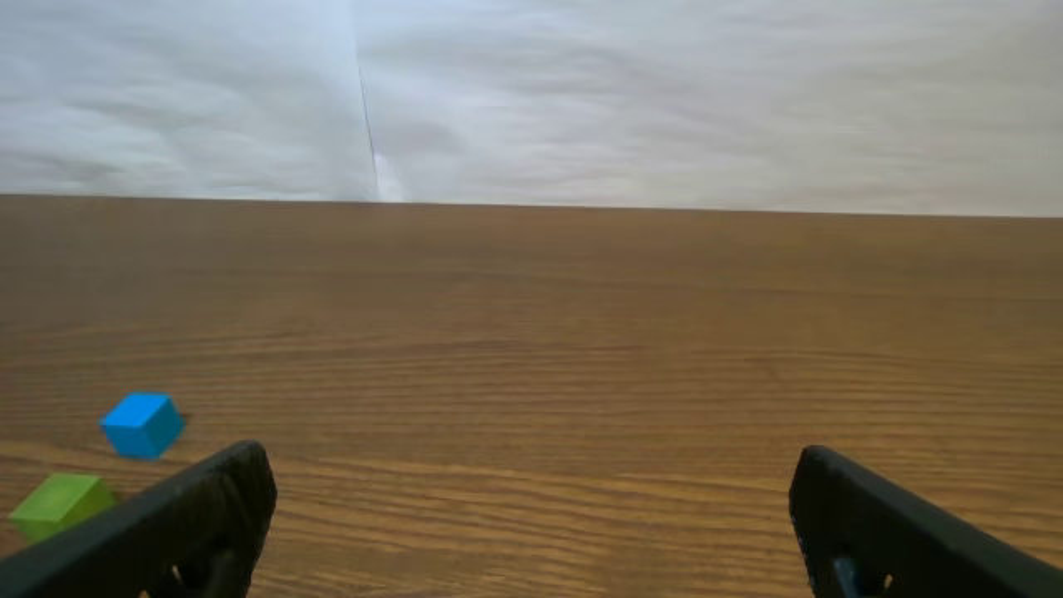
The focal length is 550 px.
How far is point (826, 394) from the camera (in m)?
0.367
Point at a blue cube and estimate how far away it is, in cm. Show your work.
Position in the image: (143, 422)
Edges: (121, 402), (168, 449)
Apparent size = sqrt((168 - 121)^2 + (449 - 402)^2) = 66 px
Real size ≈ 3.9 cm
Distance = focal length * real size / apparent size = 550 * 3.9 / 66 = 32.5 cm
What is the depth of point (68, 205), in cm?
64.9
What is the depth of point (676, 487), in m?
0.305
